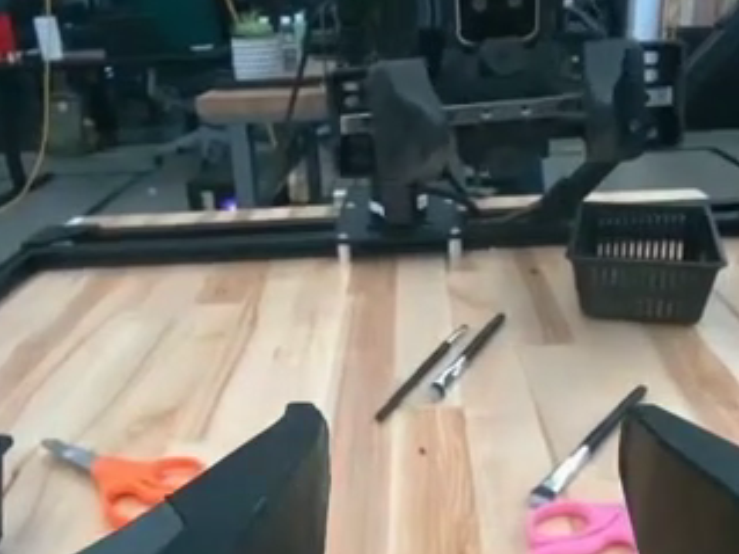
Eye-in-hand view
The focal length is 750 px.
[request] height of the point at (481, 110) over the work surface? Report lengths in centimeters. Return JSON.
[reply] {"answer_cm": 18.2}
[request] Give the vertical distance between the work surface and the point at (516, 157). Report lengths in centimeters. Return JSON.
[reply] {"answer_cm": 15.5}
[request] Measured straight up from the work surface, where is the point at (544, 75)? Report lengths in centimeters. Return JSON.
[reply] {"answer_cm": 19.7}
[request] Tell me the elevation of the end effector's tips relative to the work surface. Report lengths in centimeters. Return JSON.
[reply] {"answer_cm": 18.7}
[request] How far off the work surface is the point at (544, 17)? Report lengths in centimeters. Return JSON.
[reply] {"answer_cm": 22.5}
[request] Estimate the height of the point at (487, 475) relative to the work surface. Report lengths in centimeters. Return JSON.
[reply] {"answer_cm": 0.0}
